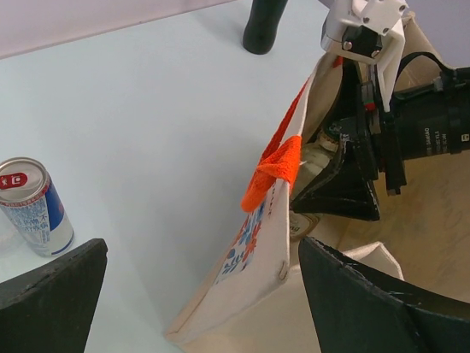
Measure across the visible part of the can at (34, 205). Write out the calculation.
True size ≈ 5.0 cm
Opposite edges: (12, 221), (56, 190)
Size in the image = √((56 − 12)² + (221 − 190)²) = 54 px
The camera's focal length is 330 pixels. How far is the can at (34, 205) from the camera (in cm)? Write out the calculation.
Distance from the camera = focal length × true size ÷ size in the image = 330 × 5.0 ÷ 54 = 30.6 cm
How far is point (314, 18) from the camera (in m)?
0.77
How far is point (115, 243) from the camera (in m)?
0.43
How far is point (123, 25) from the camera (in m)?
0.67
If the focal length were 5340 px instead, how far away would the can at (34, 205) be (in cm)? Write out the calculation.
Distance from the camera = focal length × true size ÷ size in the image = 5340 × 5.0 ÷ 54 = 494.4 cm
